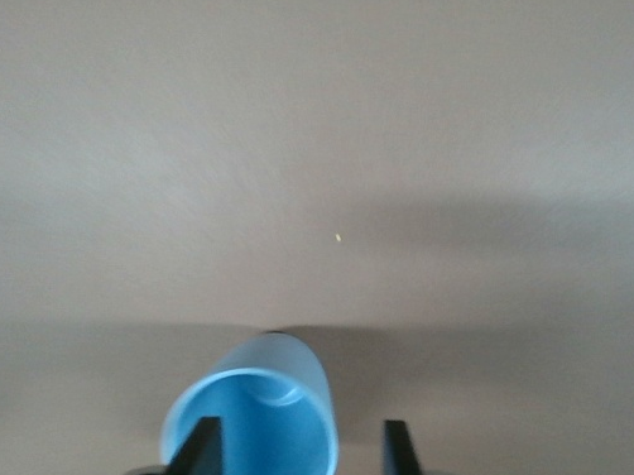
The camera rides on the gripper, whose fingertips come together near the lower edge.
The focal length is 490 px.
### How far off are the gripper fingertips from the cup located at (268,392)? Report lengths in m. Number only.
0.151

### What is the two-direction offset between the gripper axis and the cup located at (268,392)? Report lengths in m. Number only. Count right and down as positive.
(-0.031, 0.024)

